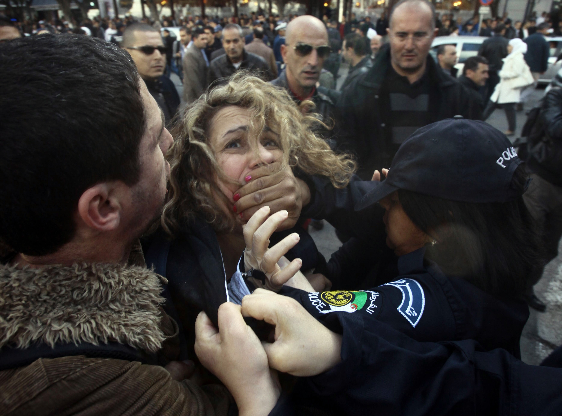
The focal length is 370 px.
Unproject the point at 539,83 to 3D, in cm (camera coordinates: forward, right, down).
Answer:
(1113, 771, -373)

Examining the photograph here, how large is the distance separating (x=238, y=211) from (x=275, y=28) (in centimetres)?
1614

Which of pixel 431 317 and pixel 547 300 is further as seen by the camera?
pixel 547 300

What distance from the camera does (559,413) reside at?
855mm

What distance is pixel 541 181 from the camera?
2.90 m

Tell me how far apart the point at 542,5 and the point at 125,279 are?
2668cm

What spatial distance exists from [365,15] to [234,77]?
1053 inches

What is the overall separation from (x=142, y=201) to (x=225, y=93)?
0.78m

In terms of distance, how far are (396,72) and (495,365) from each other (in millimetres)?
2690

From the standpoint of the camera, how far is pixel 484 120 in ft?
18.6

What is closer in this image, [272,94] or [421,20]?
[272,94]

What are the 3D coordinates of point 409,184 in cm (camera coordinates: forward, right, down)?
(124, 43, -8)

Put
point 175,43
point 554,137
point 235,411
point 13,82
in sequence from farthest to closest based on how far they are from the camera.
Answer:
point 175,43, point 554,137, point 235,411, point 13,82

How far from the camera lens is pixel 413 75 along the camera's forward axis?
3.10m

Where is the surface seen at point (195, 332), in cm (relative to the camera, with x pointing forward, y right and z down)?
(113, -26, 38)

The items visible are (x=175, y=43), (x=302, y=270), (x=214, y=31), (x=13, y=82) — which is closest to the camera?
(x=13, y=82)

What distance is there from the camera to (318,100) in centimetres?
351

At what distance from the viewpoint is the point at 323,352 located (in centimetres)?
92

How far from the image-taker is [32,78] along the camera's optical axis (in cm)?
78

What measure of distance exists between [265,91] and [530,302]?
293cm

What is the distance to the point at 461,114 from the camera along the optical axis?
304cm

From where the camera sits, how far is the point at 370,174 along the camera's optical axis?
124 inches

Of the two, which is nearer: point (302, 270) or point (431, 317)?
point (431, 317)
